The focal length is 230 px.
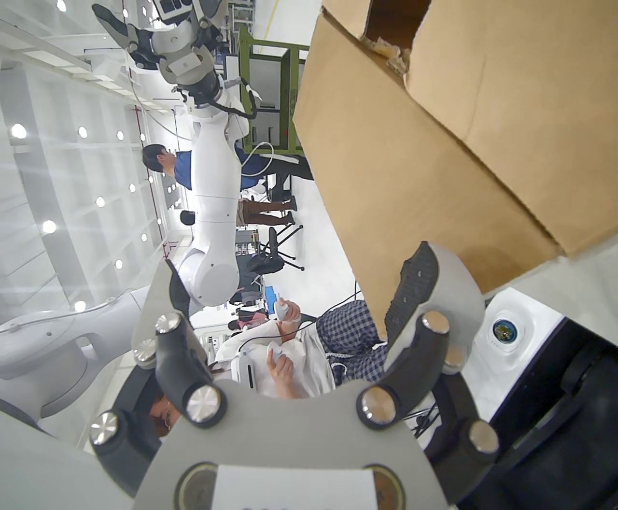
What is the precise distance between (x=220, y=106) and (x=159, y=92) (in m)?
6.929

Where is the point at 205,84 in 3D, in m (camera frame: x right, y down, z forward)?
(-0.137, -0.231, 0.322)

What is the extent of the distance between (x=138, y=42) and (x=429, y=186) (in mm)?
357

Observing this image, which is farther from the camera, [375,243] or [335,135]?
[335,135]

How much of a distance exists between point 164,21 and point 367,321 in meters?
0.799

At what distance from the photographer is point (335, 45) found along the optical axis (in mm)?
199

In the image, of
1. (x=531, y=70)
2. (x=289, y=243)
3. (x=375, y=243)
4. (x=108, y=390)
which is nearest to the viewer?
(x=531, y=70)

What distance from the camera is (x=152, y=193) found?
604.4 centimetres

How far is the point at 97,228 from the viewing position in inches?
180.19

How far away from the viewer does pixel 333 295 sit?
2.287 m

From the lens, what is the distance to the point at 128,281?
531.0 cm

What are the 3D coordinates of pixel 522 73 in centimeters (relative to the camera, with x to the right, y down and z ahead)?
(7.9, -6.1, 7.2)

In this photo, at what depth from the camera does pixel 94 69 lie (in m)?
4.166

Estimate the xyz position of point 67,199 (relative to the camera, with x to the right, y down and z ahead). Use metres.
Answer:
(-4.248, -0.819, 3.955)

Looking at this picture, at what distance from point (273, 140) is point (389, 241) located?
1862mm

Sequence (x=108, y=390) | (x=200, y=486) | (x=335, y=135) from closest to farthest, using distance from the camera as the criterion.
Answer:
(x=200, y=486), (x=335, y=135), (x=108, y=390)

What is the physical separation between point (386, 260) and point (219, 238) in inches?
13.41

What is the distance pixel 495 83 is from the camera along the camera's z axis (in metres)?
0.082

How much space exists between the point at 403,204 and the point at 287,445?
12.9 cm

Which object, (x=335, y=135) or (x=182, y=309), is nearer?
(x=182, y=309)

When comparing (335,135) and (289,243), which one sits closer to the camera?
(335,135)

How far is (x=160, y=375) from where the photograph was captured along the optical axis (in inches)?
2.59

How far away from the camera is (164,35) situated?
0.265 meters
